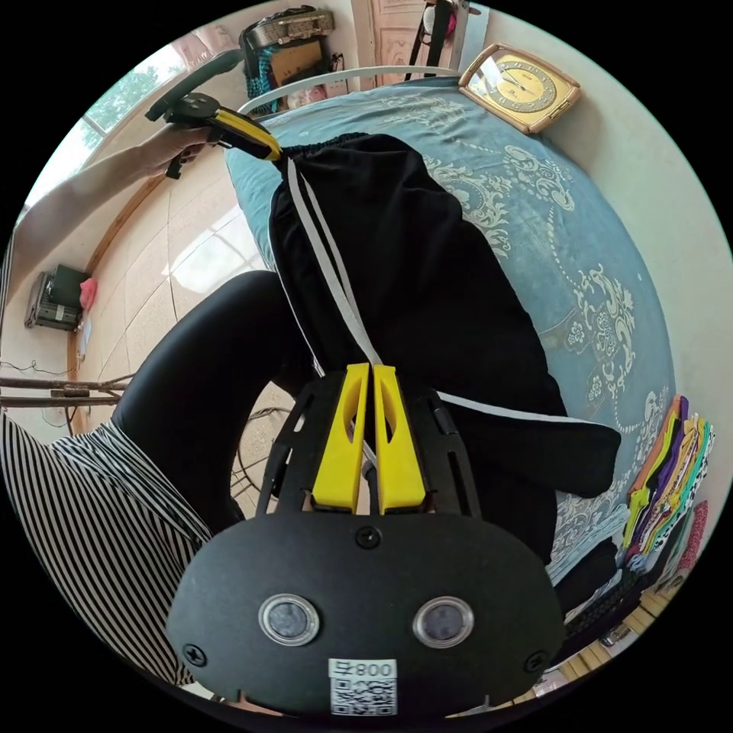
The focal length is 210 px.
- How far does the surface at [443, 372] lie from the point of view of this shot?
- About 23.4 centimeters
- Would the surface at [526, 245] be more than 19 centimeters from the camera in this shot? Return a boolean.
- True
- So how far away from us is the surface at [276, 328] in this picture?
- About 25.2 centimeters
- Depth estimate for the surface at [191, 257], please.
- About 87.4 centimeters
- Checking: how far is the surface at [222, 464] from my camera right now?
- About 22.6 centimeters
- Depth-wise, which is further back, the surface at [180, 364] or the surface at [228, 456]?
- The surface at [228, 456]
